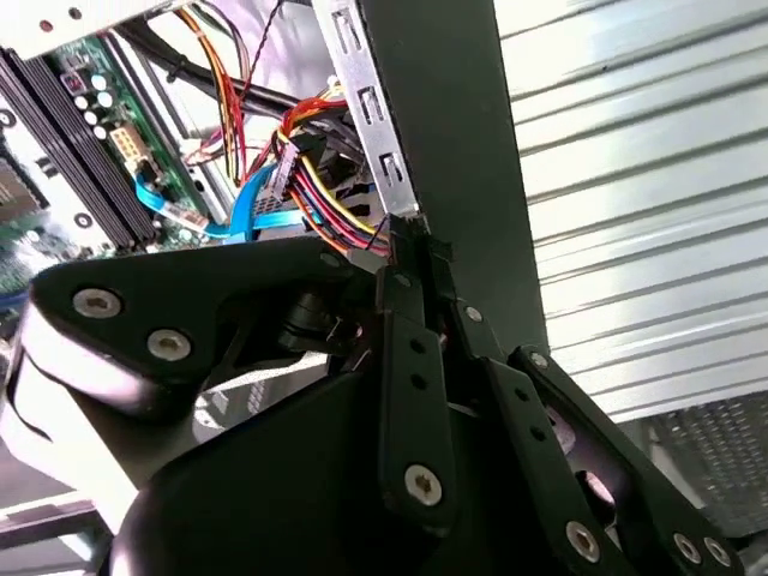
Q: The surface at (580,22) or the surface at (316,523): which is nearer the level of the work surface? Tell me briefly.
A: The one that's lower is the surface at (580,22).
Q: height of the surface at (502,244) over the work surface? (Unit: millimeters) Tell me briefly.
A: The surface at (502,244) is 172mm above the work surface.
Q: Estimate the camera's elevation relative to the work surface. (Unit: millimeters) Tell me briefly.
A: The camera is 324mm above the work surface.
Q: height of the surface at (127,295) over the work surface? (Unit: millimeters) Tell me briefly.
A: Measured up from the work surface, the surface at (127,295) is at 262mm.
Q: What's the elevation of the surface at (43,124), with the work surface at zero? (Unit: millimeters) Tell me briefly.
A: Measured up from the work surface, the surface at (43,124) is at 17mm.
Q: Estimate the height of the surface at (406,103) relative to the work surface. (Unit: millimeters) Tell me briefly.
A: Relative to the work surface, the height of the surface at (406,103) is 172mm.
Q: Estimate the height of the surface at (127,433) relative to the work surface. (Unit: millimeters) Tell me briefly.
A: Relative to the work surface, the height of the surface at (127,433) is 279mm.
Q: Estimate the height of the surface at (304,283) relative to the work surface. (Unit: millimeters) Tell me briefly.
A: The surface at (304,283) is 238mm above the work surface.
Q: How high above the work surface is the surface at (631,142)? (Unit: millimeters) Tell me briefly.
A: The surface at (631,142) is 0mm above the work surface.
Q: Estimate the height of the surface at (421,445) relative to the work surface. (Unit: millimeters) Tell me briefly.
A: Relative to the work surface, the height of the surface at (421,445) is 280mm.
